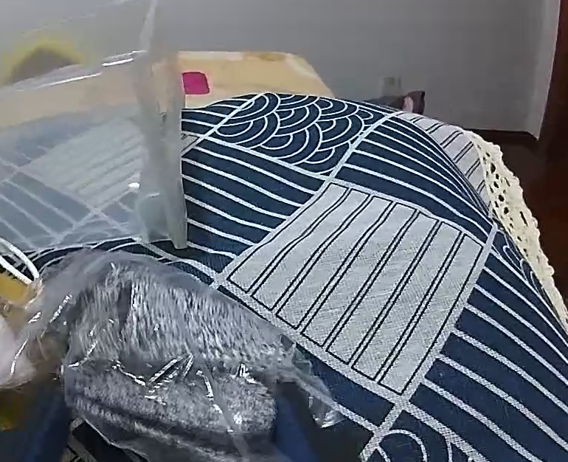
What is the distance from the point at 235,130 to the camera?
0.758ft

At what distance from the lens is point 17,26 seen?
1201 mm

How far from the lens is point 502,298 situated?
152 mm

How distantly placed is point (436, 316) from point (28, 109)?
0.487 feet

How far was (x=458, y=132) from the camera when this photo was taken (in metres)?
0.262

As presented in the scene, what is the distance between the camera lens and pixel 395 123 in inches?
9.19

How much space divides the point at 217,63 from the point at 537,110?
1812 mm

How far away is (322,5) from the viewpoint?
4.810ft

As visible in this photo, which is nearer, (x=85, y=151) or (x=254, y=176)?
(x=85, y=151)

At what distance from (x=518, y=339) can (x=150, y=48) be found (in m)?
0.153

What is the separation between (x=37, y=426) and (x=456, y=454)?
0.112 meters

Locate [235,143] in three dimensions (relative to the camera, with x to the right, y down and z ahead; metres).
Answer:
(-0.023, -0.043, 0.223)

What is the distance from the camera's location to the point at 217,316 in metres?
0.120

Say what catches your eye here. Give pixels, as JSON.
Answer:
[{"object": "clear plastic bag", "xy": [172, 355]}]

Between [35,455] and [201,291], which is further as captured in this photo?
[201,291]

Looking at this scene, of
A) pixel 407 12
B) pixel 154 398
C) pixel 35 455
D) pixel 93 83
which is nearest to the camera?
pixel 35 455

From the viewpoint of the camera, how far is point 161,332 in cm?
11.2

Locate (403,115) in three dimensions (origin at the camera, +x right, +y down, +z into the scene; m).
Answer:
(0.070, -0.065, 0.246)
